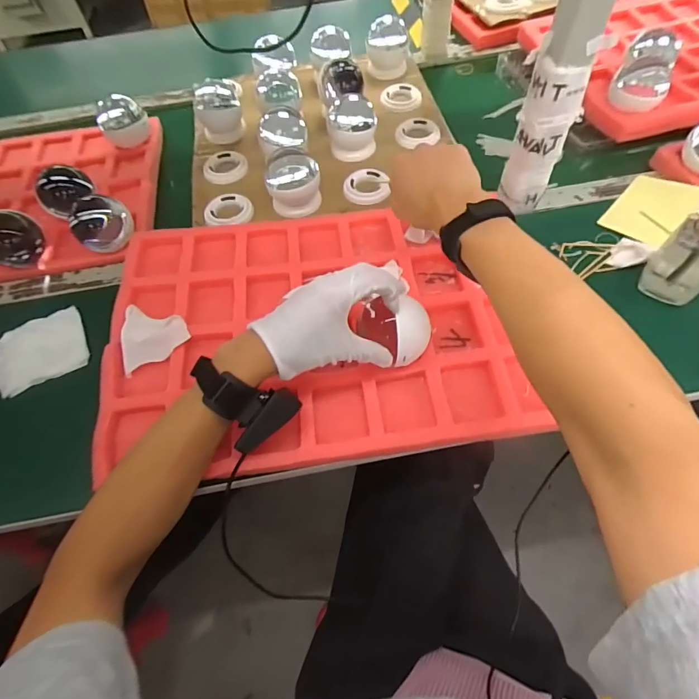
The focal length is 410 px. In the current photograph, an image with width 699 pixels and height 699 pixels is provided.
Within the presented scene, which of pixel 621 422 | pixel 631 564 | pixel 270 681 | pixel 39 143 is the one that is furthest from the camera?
pixel 270 681

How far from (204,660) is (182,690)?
0.235ft

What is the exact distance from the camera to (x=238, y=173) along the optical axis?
0.670m

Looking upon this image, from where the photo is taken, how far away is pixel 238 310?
48.1cm

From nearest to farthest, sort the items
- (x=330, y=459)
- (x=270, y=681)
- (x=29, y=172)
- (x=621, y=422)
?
(x=621, y=422) → (x=330, y=459) → (x=29, y=172) → (x=270, y=681)

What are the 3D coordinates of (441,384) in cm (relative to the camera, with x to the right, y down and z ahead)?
(9.8, 3.7, 43.8)

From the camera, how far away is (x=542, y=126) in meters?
0.473

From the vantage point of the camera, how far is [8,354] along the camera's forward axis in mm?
464

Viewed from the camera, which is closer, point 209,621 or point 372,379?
point 372,379

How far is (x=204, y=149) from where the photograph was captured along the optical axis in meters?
0.705

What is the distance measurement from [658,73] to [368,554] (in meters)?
0.788

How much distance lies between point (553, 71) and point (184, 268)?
46.2 centimetres

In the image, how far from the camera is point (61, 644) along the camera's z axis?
29.0 cm

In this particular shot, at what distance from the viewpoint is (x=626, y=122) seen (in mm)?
613

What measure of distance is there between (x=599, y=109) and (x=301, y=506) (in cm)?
98.4

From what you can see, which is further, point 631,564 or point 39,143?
point 39,143

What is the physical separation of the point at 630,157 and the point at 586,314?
1.842 ft

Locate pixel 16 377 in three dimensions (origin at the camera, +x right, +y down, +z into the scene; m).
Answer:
(-0.381, 0.032, 0.475)

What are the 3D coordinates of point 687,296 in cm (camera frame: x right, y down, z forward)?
(40.1, -6.3, 49.2)

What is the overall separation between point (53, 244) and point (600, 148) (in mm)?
821

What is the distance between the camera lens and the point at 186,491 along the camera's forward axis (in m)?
0.368

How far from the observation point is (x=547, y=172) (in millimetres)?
533

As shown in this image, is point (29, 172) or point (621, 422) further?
point (29, 172)
